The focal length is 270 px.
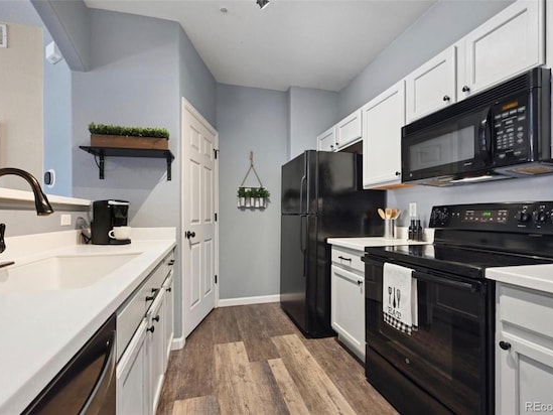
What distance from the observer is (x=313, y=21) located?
7.27 feet

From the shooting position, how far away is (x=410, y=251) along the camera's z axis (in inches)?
61.1

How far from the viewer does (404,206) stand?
7.77ft

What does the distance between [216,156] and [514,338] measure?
9.34 feet

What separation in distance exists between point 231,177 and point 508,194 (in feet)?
8.36

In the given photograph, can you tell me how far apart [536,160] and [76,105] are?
9.46 ft

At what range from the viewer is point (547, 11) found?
117 cm

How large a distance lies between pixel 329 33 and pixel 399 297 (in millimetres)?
2231

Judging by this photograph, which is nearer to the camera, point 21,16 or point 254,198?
point 21,16

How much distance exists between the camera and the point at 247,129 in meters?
3.30

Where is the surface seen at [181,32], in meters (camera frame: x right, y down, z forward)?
(-0.82, -1.50, 2.25)

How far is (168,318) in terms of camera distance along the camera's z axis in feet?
6.22

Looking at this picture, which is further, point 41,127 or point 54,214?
point 41,127

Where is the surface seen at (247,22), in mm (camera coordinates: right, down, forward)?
(-250, -1547, 2213)

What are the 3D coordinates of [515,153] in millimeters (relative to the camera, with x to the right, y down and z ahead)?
(1089, -247, 1254)

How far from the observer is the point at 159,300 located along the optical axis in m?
1.41

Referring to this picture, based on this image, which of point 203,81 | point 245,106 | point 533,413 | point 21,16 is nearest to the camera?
point 533,413

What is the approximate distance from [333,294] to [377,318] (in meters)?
0.63

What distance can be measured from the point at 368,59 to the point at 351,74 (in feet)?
0.94

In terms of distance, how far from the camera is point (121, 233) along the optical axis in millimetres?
1807

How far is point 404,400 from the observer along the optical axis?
1.46m

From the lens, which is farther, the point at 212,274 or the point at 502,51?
the point at 212,274

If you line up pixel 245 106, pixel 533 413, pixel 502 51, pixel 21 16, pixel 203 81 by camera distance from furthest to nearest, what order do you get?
pixel 245 106 > pixel 203 81 > pixel 21 16 > pixel 502 51 > pixel 533 413
